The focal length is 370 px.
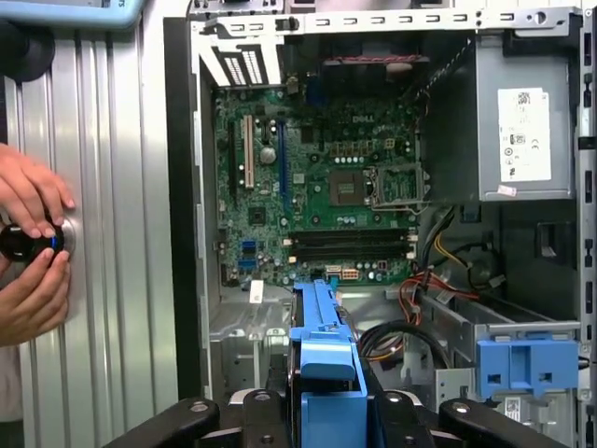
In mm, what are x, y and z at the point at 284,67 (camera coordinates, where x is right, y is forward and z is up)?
(-15, 388, 170)

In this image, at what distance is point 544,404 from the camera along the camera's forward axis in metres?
0.31

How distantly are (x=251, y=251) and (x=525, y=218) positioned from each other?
0.31 meters

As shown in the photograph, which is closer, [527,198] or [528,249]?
[527,198]

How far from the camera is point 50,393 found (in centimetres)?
48.0

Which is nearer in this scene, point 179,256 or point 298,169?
point 179,256

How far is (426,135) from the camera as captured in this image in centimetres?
43.1

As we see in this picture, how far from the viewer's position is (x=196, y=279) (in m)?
0.30

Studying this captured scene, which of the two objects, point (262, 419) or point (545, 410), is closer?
point (262, 419)

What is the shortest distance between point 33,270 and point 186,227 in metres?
0.26

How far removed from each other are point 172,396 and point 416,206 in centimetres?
39.8

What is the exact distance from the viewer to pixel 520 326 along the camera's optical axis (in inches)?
11.99

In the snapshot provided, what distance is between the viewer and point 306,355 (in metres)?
0.12

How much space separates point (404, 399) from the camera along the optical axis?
0.11 metres

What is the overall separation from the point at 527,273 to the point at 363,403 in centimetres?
37.2

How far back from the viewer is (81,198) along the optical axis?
0.47 metres

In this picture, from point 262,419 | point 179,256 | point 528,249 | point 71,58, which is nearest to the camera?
point 262,419

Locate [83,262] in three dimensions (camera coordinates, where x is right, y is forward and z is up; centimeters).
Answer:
(-27.9, 47.5, -4.4)

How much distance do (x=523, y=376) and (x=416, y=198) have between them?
0.21 metres

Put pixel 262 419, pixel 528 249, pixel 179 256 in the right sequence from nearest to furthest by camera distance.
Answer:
pixel 262 419 → pixel 179 256 → pixel 528 249

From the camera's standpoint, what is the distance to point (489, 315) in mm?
372

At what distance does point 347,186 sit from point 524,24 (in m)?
0.23

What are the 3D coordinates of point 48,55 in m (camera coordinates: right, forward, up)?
(-0.317, 0.463, 0.220)
